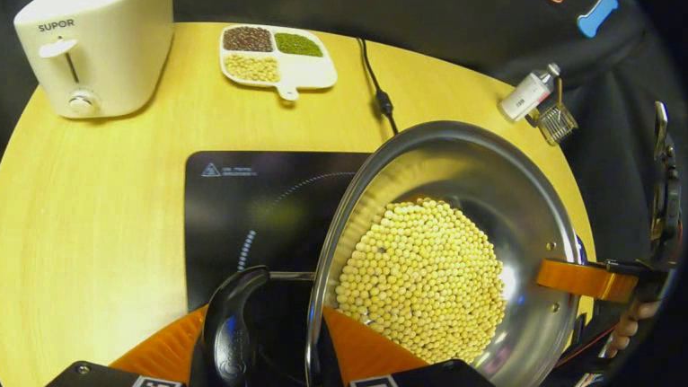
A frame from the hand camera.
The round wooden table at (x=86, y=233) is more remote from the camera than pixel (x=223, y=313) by 6 cm.
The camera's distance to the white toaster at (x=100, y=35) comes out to 11 cm.
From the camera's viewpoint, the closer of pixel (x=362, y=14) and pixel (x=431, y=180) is pixel (x=431, y=180).
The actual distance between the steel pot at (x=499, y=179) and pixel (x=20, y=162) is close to 45 cm.
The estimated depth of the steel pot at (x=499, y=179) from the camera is 22 cm.
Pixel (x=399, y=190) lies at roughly 21 cm from the camera.
